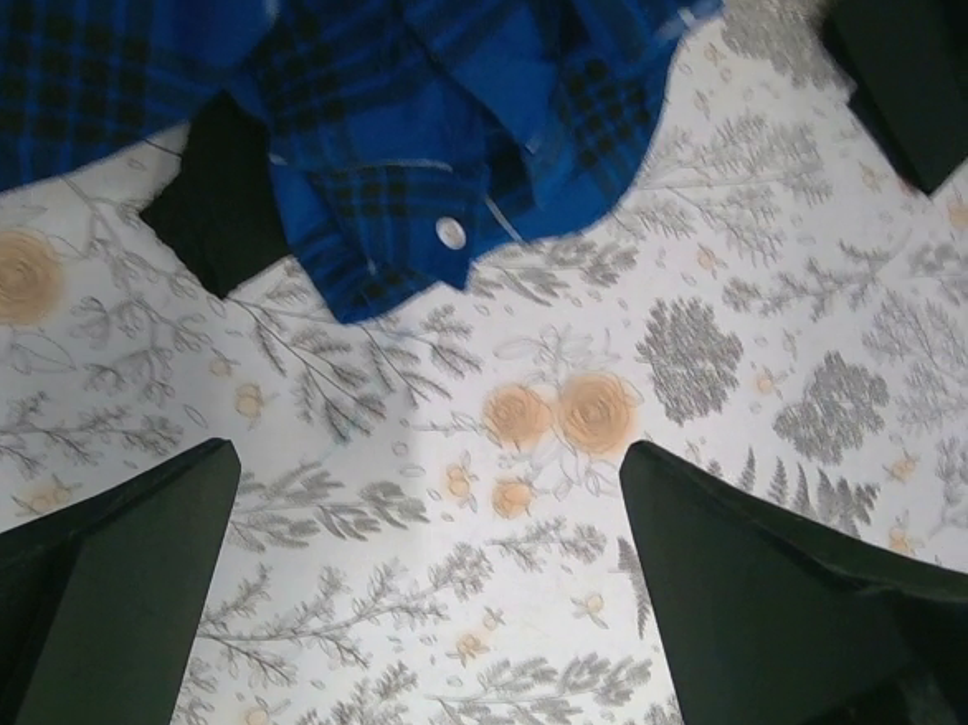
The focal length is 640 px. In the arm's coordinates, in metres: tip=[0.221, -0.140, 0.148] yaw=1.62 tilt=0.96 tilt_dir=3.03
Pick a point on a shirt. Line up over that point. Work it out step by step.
Shirt: pixel (456, 111)
Spot straight below the gripper: (361, 433)
Offset right in the picture ≈ 0.019 m
Offset up in the picture ≈ 0.107 m
Picture right, in the arm's axes = (cos(yaw), sin(yaw)) = (cos(1.62), sin(1.62)) = (-0.049, 0.999)
Picture up, in the arm's axes = (-sin(yaw), cos(yaw)) = (-0.999, -0.049)
Move = offset right × picture right + offset up × picture up = 0.019 × (-0.049, 0.999) + 0.107 × (-0.999, -0.049) = (-0.108, 0.014) m
Goal = tip + move = (0.221, -0.140) + (-0.108, 0.014) = (0.113, -0.126) m
Length of the move = √((-0.108)² + 0.014²) = 0.109 m
Already lined up (within 0.02 m)? 0.109 ≥ 0.02, so no
